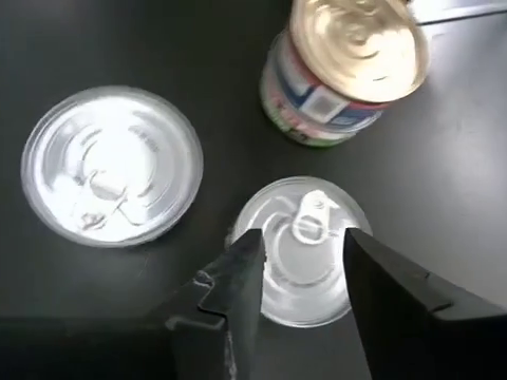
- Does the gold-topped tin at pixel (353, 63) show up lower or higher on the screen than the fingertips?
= higher
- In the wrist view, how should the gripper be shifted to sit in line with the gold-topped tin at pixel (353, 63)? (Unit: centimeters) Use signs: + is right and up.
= (3.0, 5.3)
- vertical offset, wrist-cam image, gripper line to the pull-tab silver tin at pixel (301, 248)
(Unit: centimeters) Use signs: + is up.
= -4.8
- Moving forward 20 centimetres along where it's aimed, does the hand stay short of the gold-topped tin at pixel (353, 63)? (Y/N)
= N
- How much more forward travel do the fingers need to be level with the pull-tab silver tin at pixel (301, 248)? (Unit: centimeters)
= 7.9
